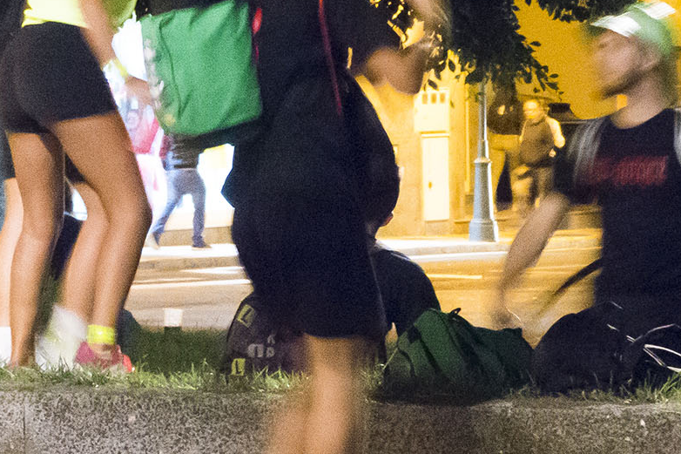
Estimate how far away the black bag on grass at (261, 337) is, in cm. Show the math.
Edges: (221, 358), (304, 358)
True span: about 27.4 cm
Apparent span = 304 - 221 = 83 px
Focal length: about 3460 px
Distance = focal length * true span / apparent span = 3460 * 27.4 / 83 = 1142.2 cm
